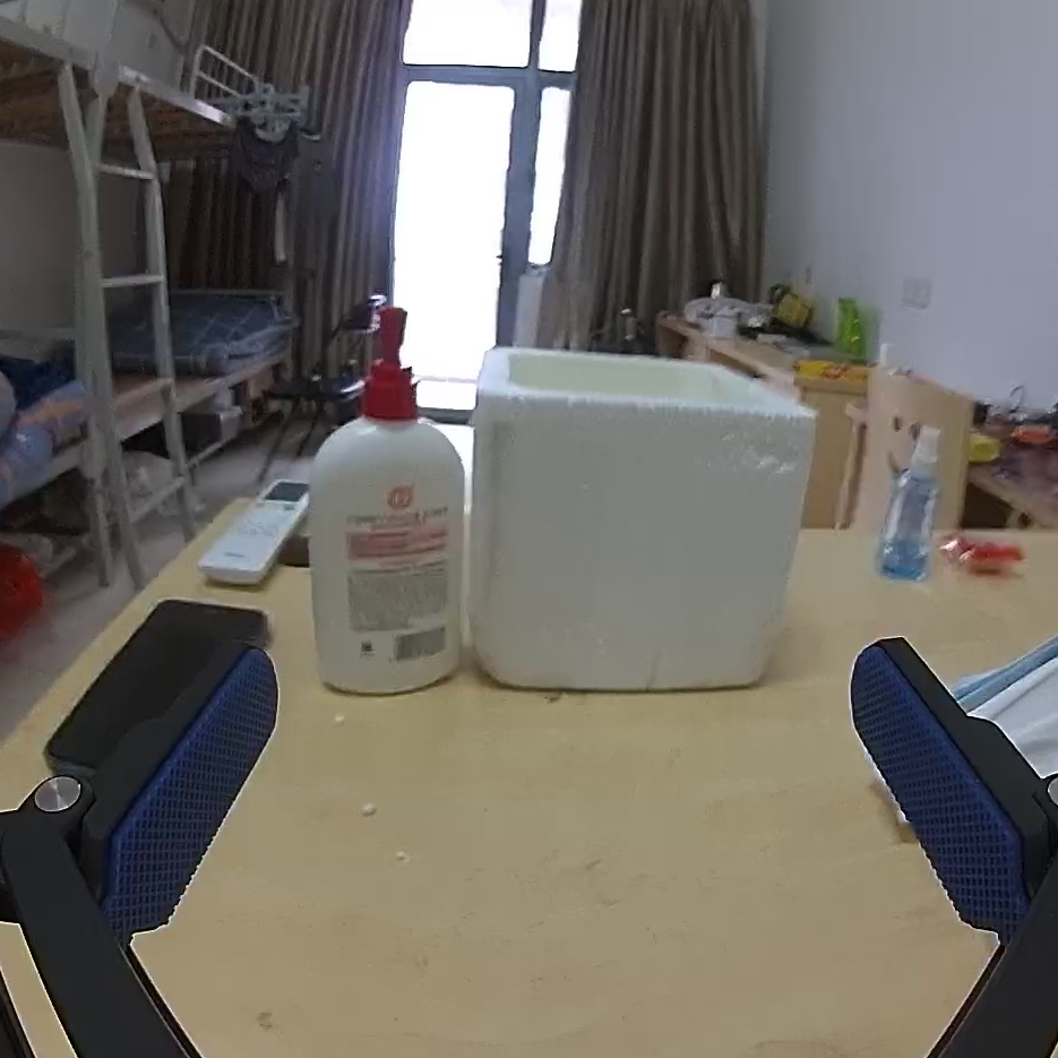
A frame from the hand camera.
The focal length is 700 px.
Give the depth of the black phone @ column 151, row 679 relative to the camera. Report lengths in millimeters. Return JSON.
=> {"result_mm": 300}
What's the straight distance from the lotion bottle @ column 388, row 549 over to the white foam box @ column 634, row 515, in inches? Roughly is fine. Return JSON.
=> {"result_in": 5}
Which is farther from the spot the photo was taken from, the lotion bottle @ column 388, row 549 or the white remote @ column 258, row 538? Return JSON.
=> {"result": "white remote"}
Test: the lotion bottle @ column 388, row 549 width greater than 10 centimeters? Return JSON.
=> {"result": false}
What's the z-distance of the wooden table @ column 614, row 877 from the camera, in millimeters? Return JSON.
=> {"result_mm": 236}
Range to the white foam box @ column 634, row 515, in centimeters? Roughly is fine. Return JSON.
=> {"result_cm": 34}
